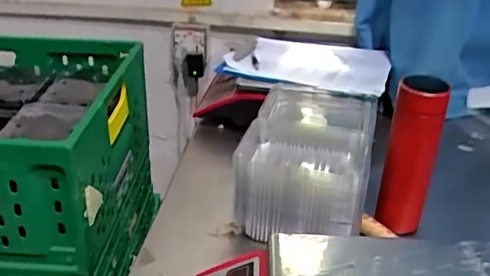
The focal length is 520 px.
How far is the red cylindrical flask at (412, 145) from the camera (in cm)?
70.8
